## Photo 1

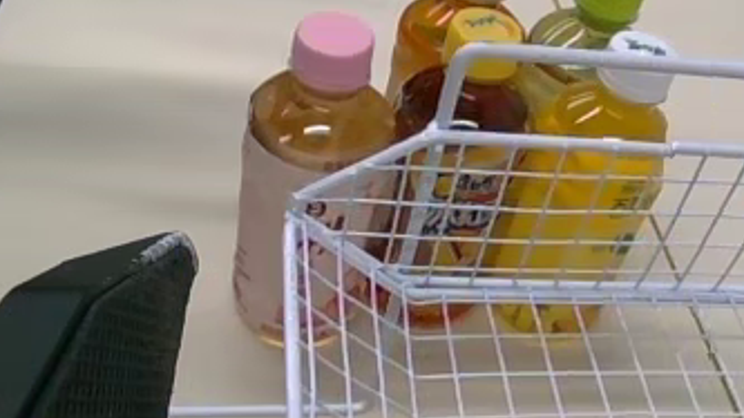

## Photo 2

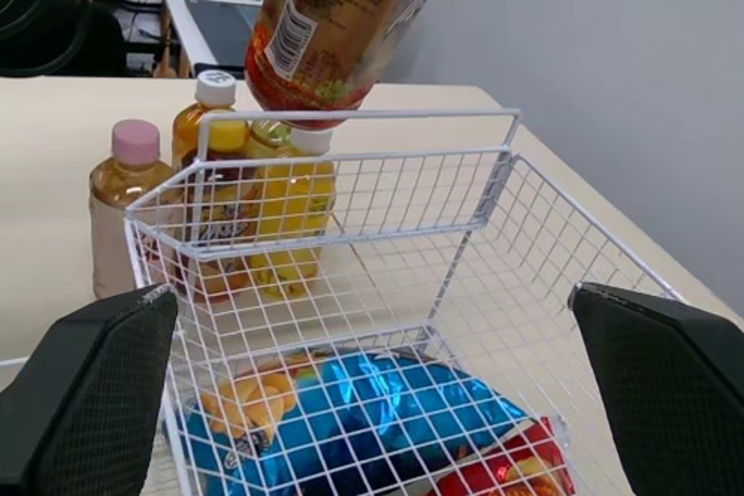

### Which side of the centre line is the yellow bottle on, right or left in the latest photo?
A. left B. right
A.

